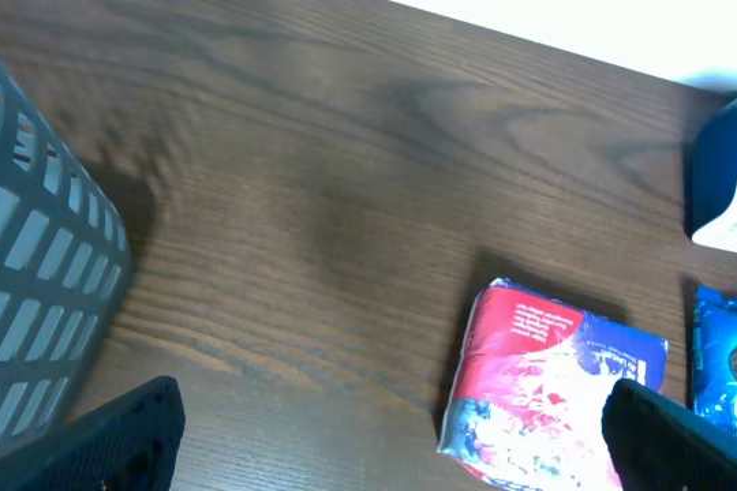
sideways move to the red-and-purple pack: 9.8cm right
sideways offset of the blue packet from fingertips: 25.2cm right
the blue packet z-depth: 32.2cm
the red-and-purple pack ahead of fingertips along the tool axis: 15.1cm
